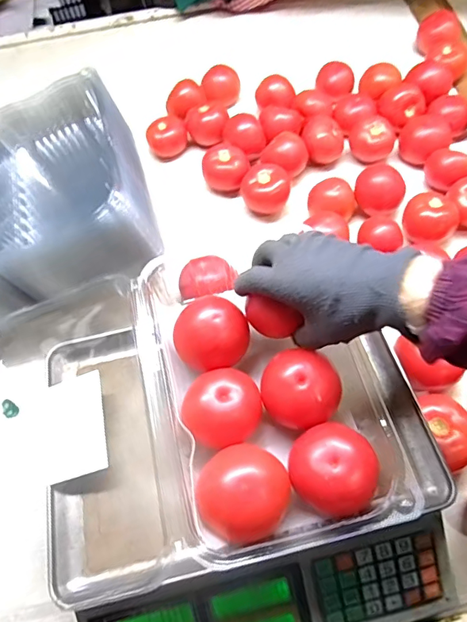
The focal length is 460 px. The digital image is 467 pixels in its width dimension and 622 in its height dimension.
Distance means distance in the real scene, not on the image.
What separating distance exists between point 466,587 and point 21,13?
1.459 meters

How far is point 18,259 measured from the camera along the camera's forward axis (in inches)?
20.74

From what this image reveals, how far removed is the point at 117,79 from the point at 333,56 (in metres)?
0.481

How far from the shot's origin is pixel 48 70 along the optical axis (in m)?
0.997

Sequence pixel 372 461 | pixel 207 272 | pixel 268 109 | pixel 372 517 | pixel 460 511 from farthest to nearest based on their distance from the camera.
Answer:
pixel 268 109 → pixel 207 272 → pixel 460 511 → pixel 372 461 → pixel 372 517

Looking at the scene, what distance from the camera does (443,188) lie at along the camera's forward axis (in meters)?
0.694

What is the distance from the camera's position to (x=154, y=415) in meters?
0.379

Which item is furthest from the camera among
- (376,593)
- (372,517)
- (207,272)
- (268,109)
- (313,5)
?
(313,5)

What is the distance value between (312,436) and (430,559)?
0.162m

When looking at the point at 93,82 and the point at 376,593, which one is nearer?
the point at 376,593

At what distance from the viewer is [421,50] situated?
0.899 metres

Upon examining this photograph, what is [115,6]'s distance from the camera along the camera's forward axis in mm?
2213

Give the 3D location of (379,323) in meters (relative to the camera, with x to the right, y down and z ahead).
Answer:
(0.108, 0.010, 0.342)

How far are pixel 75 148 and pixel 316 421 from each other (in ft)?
1.782

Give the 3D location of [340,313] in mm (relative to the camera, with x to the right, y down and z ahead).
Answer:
(81, 2, 347)

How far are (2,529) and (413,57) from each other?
3.390ft

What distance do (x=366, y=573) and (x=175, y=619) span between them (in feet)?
0.556

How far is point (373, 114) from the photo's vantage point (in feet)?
2.507

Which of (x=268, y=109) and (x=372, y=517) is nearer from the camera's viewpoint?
(x=372, y=517)

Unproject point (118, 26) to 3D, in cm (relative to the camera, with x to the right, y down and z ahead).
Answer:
(-26.3, -64.9, 105.0)

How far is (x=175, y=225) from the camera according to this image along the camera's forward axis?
0.737 meters

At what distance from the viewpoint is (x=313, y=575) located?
1.310 feet

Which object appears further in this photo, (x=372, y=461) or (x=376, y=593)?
(x=376, y=593)
